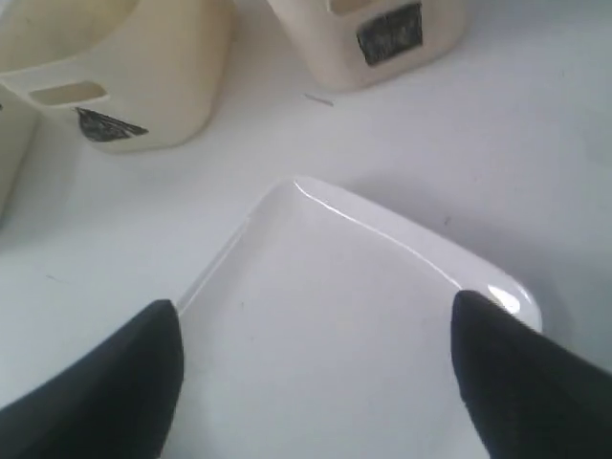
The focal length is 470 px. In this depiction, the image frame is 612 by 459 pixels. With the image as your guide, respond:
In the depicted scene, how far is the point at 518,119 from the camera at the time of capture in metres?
0.387

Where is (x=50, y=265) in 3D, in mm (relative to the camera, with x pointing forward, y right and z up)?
(457, -244, -55)

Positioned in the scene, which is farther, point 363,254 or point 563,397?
point 363,254

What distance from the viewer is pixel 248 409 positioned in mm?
332

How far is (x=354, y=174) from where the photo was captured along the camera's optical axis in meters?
0.406

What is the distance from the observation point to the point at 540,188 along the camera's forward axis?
1.147 ft

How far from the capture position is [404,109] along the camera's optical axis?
1.401ft

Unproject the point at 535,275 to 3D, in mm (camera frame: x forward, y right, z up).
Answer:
(320, 155, -45)

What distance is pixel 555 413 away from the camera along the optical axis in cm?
7.5

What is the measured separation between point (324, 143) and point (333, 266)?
125mm

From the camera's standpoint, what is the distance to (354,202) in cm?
39.1

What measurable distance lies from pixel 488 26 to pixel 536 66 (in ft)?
0.231

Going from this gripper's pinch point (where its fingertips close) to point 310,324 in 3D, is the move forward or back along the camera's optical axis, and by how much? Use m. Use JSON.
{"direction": "forward", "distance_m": 0.229}

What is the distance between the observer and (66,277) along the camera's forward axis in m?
0.443

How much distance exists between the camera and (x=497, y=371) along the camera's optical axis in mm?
90

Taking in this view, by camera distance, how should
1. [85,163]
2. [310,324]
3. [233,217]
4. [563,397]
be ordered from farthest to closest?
[85,163], [233,217], [310,324], [563,397]

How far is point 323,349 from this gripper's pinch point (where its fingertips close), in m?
0.228

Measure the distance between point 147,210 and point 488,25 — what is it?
1.216 feet

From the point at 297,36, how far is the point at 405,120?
0.409 ft

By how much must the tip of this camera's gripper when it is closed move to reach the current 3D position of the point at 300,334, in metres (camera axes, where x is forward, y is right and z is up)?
(0.228, -0.002, -0.061)

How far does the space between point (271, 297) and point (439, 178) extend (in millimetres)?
165

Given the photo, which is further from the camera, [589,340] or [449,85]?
[449,85]

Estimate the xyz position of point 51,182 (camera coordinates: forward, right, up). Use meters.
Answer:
(0.522, -0.278, 0.029)

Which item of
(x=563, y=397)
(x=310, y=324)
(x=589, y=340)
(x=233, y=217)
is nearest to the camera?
(x=563, y=397)

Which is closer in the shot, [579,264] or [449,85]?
[579,264]

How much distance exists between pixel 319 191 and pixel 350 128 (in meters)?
0.072

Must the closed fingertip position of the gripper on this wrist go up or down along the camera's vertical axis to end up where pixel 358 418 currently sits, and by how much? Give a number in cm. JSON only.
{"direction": "down", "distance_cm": 10.4}
